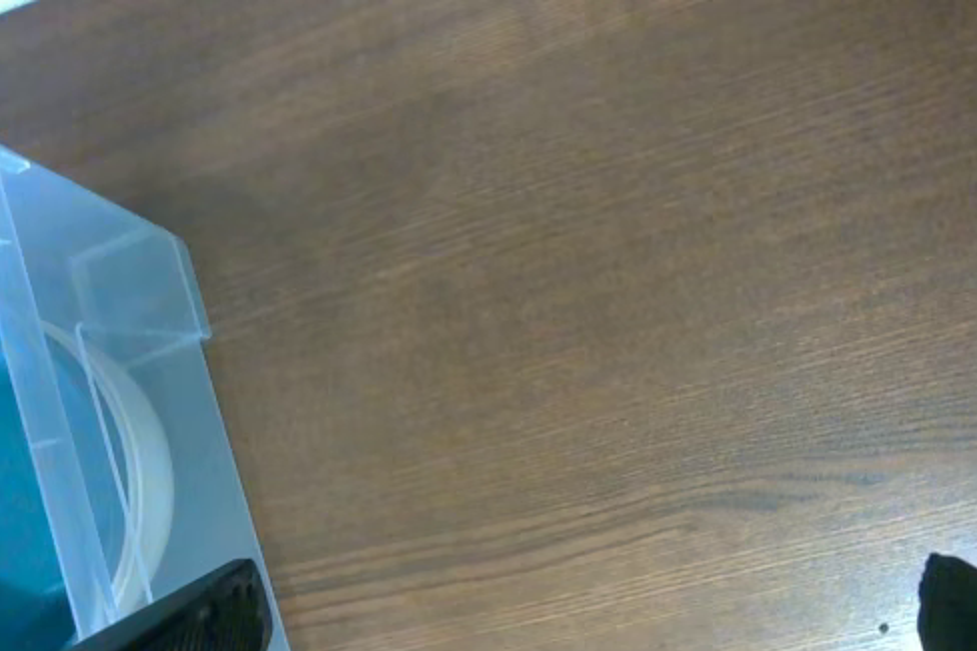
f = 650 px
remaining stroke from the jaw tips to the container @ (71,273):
8.4 in
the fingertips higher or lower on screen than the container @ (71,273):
lower
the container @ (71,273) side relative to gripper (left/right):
left
